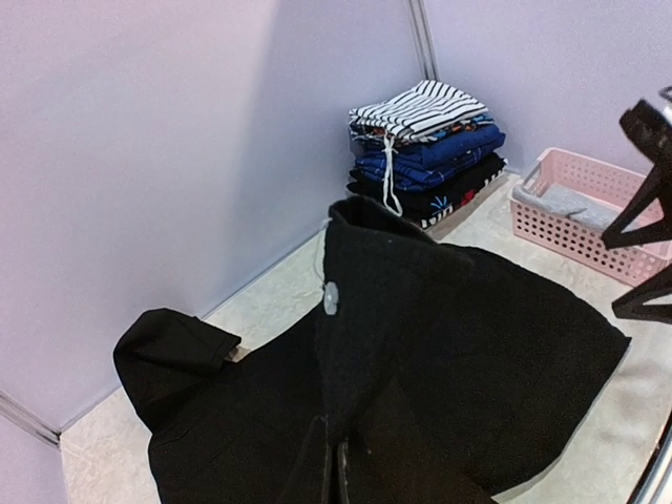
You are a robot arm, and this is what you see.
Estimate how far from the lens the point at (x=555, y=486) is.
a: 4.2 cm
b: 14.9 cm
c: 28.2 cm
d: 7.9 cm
c
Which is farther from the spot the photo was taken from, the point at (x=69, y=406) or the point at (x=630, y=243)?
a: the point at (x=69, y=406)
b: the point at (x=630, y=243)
a
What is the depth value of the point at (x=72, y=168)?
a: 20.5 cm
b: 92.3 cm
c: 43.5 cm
c
